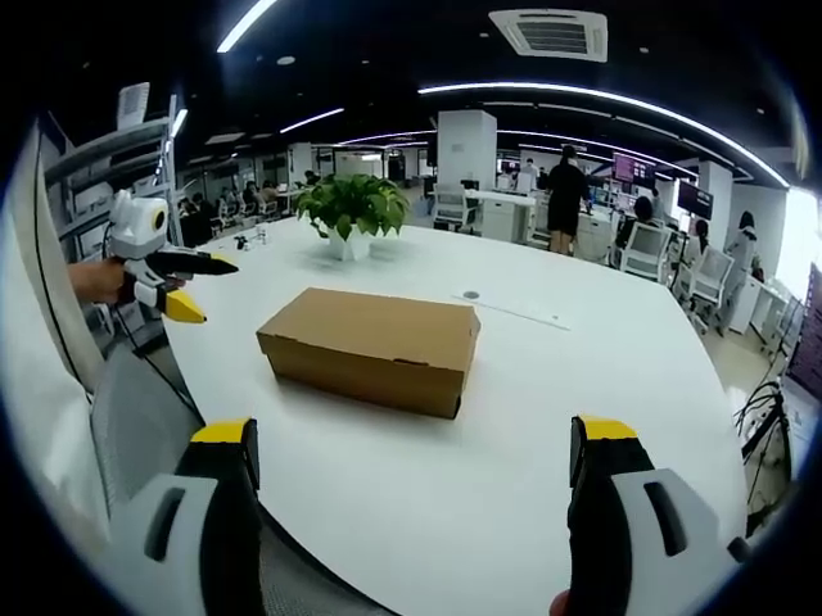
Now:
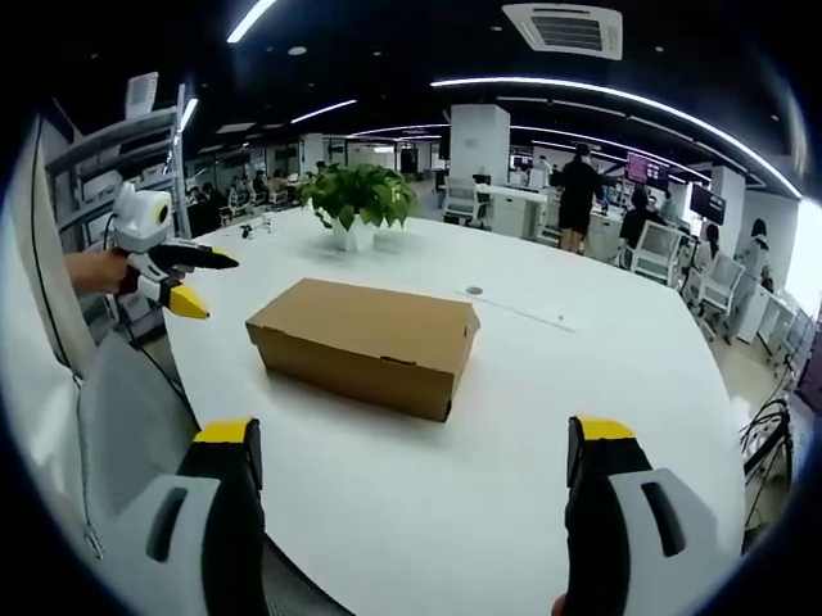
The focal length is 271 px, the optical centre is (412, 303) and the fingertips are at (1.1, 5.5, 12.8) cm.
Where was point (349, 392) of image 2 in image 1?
[360, 395]
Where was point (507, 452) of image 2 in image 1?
[514, 446]
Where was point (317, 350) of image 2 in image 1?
[329, 356]
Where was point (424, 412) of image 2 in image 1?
[435, 410]
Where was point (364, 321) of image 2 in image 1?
[373, 327]
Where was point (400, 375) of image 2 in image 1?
[411, 376]
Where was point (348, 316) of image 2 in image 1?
[357, 322]
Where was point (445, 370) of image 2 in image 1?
[457, 369]
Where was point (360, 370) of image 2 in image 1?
[371, 373]
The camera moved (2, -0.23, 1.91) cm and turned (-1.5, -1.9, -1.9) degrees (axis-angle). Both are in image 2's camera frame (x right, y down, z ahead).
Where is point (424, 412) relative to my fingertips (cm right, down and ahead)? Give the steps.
In image 1: (435, 410)
Lens distortion: small
Corrected for the turn = (435, 410) rotated by (1.5, 1.9, 1.9) degrees = (440, 403)
Disparity in x = 440 - 424 = 16 px
Pixels from centre = 440 - 412 = 28 px
Depth = (focal length * move right - pixels from centre * move ahead) / disparity = (271 * 2 - 28 * 1.91) / 16 = (542 - 53.48) / 16 = 488.52 / 16 = 30.5 cm
Right of the camera: about 1.5 cm
Down from the camera: about 13.1 cm
Offset = (right, down, depth) - fingertips = (1.5, 13.1, 30.5) - (1.1, 5.5, 12.8) = (0.4, 7.6, 17.7) cm
Between the fingers? no
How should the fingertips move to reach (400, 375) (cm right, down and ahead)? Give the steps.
In image 1: (411, 376)
Lens distortion: small
Corrected for the turn = (411, 376) rotated by (1.5, 1.9, 1.9) degrees = (418, 369)
Disparity in x = 418 - 400 = 18 px
Pixels from centre = 418 - 412 = 6 px
Depth = (focal length * move right - pixels from centre * move ahead) / disparity = (271 * 2 - 6 * 1.91) / 18 = (542 - 11.46) / 18 = 530.54 / 18 = 29.5 cm
Right of the camera: about -1.3 cm
Down from the camera: about 8.0 cm
Offset = (right, down, depth) - fingertips = (-1.3, 8.0, 29.5) - (1.1, 5.5, 12.8) = (-2.4, 2.5, 16.7) cm
Between the fingers? no
